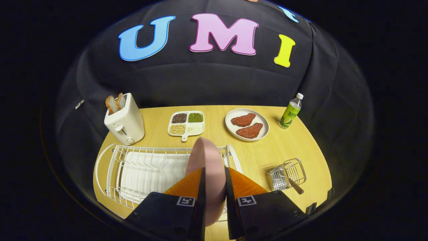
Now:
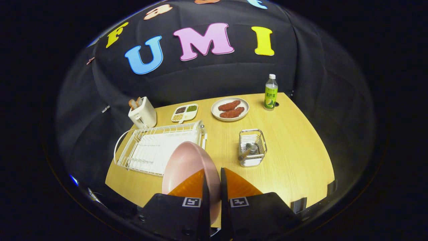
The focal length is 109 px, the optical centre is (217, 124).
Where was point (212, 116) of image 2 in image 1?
[227, 133]
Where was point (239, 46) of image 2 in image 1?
[260, 50]
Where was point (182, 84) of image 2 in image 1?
[182, 82]
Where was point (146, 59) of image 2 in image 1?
[143, 41]
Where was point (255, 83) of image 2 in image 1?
[264, 94]
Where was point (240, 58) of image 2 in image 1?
[257, 63]
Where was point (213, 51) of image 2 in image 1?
[233, 48]
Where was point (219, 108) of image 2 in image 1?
[233, 122]
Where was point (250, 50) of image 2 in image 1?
[270, 57]
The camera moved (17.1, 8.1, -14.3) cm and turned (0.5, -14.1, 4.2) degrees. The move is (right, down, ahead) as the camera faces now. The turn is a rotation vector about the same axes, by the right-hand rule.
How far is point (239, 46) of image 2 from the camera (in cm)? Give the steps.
In image 1: (260, 50)
Lens distortion: too large to triangulate
Estimated depth ≈ 51.0 cm
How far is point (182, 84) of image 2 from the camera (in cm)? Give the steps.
In image 1: (182, 82)
Lens distortion: too large to triangulate
Estimated depth ≈ 67.8 cm
